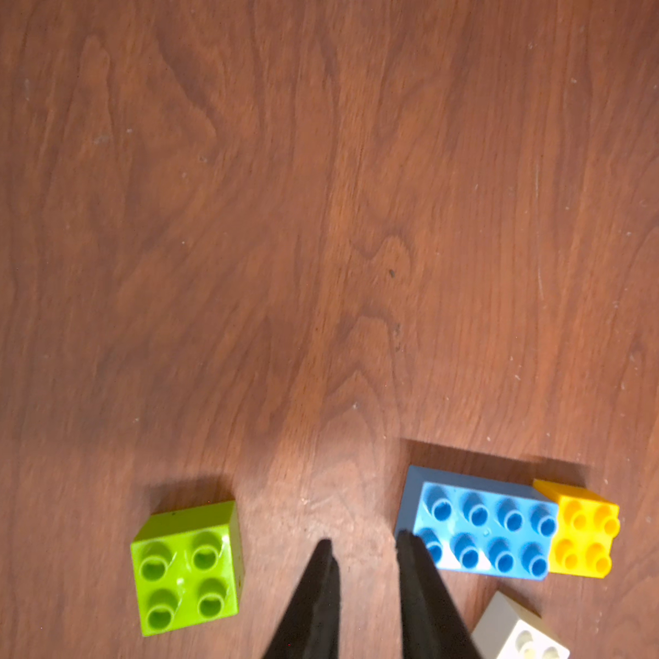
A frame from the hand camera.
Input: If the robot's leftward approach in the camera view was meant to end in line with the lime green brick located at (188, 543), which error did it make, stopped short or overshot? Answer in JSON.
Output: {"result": "stopped short"}
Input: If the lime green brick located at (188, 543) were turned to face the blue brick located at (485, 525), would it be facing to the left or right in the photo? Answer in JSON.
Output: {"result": "right"}
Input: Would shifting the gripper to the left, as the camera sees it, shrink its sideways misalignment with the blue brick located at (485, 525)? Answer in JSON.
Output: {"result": "no"}
